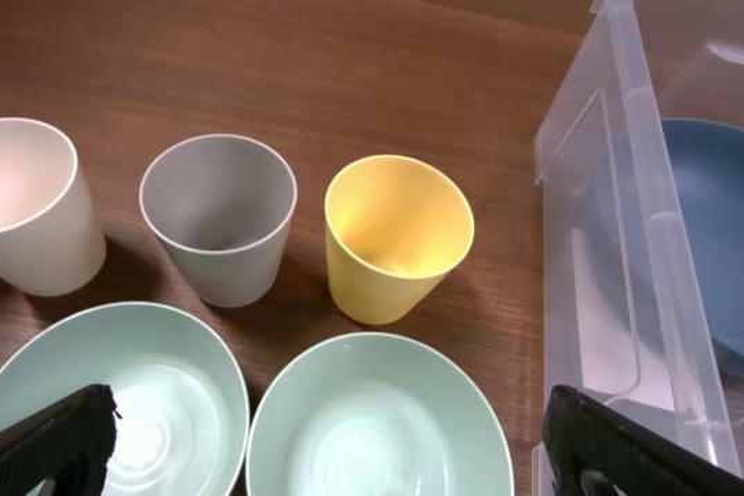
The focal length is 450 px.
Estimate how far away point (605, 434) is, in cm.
7.4
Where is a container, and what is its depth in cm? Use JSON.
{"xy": [673, 61], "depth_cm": 32.8}
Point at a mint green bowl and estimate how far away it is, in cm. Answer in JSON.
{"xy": [376, 426], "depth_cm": 24.9}
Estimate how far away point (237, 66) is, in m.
0.408
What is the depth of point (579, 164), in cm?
29.0
